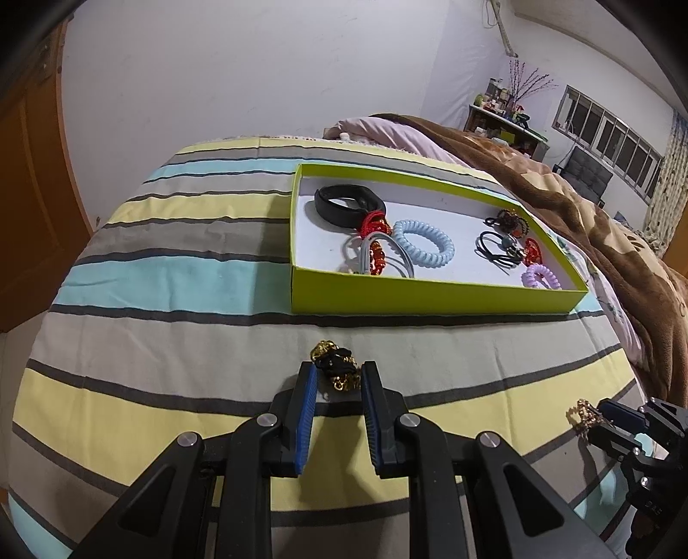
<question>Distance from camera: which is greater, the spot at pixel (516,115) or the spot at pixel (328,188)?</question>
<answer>The spot at pixel (516,115).</answer>
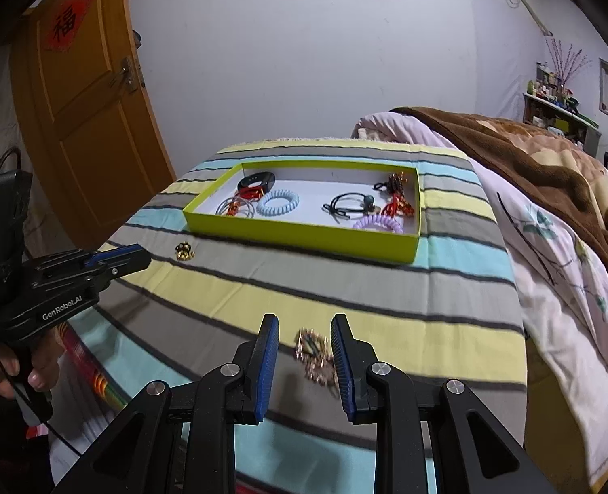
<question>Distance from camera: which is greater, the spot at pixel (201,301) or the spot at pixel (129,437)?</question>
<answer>The spot at pixel (201,301).</answer>
